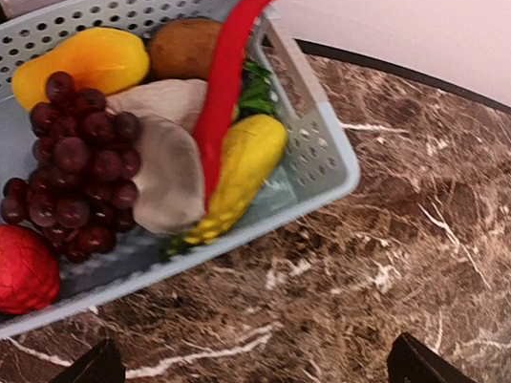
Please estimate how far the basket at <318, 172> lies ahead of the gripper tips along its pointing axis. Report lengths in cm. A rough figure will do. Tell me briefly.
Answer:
17 centimeters forward.
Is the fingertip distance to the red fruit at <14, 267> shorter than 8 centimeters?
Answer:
no
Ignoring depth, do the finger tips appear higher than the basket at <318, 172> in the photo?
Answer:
No.
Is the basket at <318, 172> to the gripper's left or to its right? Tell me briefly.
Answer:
Right, as far as I can tell.
